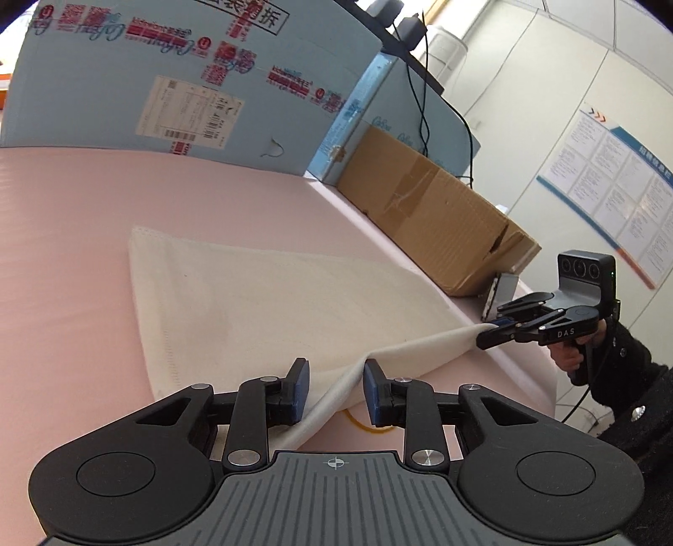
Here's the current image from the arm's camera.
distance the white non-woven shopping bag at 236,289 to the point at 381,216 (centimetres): 35.2
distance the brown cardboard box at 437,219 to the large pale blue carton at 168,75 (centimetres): 39.5
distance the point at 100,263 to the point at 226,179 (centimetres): 22.5
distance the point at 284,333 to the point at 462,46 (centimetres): 231.4
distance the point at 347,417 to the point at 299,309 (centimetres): 8.0
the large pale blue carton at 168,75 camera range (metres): 0.246
